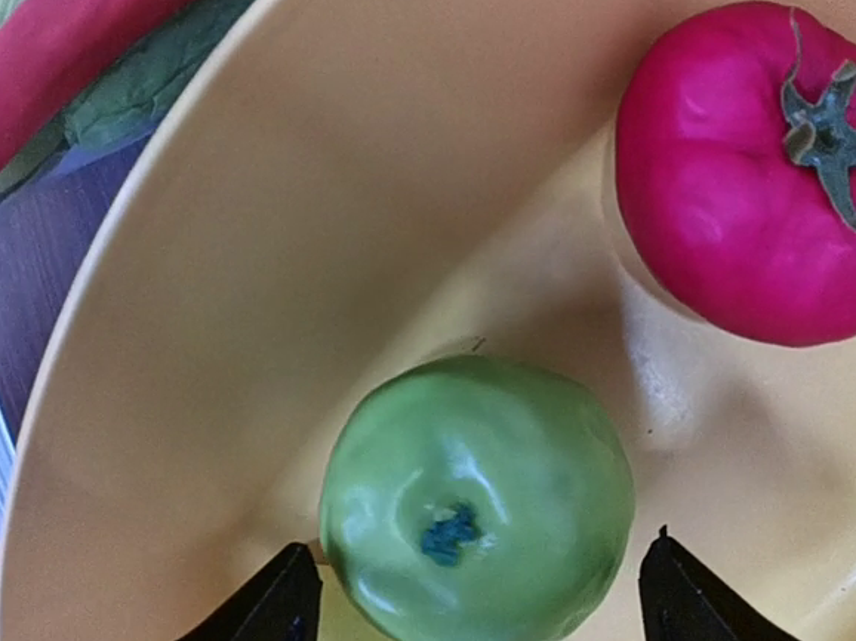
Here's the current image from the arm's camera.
Which side of the green fruit at pixel x=476, y=502, left or right in the camera view, faces away from the red tomato at pixel x=776, y=166?
left
Suppose the picture is mirrored left-to-right. Is the green fruit at pixel x=476, y=502 then to the left or right of the red tomato at pixel x=776, y=166?
right
If someone viewed this photo upside down, would the red tomato at pixel x=776, y=166 look higher than the green fruit at pixel x=476, y=502 to them?
no
